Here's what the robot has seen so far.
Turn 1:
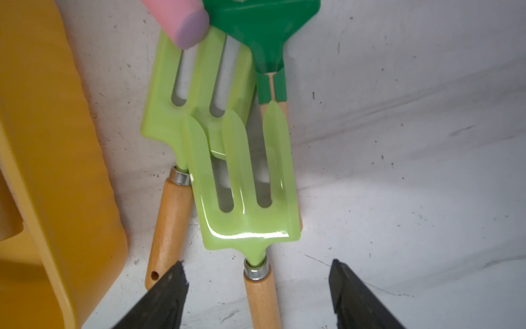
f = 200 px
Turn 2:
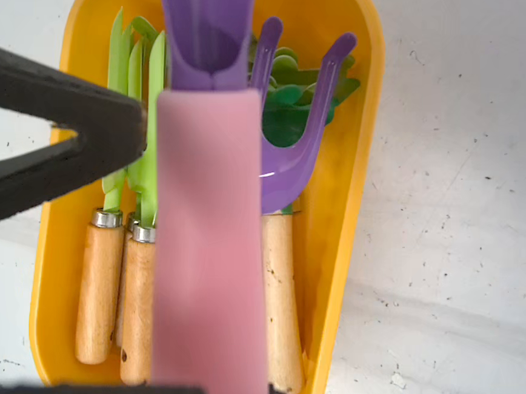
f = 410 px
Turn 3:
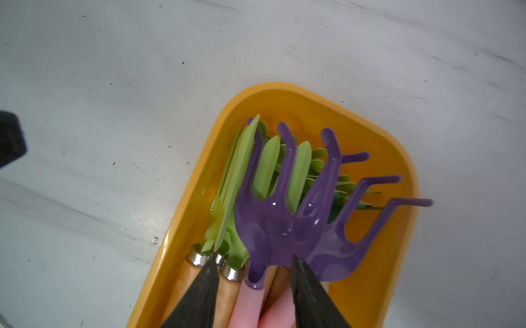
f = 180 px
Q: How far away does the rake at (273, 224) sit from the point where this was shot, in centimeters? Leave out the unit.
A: 13.1
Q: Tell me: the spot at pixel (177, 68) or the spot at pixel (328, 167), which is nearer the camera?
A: spot at pixel (328, 167)
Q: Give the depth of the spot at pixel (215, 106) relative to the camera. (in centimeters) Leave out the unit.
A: 19.5
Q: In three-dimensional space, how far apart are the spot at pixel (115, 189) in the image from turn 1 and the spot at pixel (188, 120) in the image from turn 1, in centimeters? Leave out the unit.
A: 8.6
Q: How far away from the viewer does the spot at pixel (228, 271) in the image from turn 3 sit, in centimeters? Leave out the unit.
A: 13.5
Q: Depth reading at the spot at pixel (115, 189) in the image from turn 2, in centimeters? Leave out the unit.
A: 23.3
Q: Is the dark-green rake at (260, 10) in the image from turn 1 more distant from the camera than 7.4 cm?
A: yes
